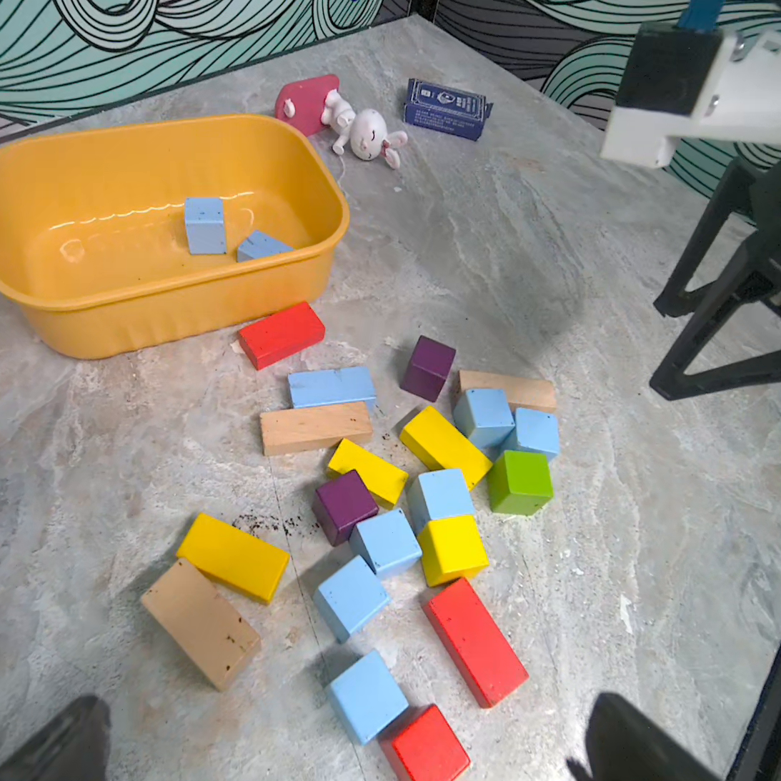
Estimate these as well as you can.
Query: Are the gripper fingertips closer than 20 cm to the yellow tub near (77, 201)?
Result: no
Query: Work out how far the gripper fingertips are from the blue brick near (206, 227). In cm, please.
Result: 37.3 cm
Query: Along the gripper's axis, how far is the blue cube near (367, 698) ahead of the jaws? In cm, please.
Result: 9.5 cm
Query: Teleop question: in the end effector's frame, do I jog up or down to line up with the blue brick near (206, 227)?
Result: up
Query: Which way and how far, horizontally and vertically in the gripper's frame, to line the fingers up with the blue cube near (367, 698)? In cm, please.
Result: 1.0 cm to the right / 12.7 cm down
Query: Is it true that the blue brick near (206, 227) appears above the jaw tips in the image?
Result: yes
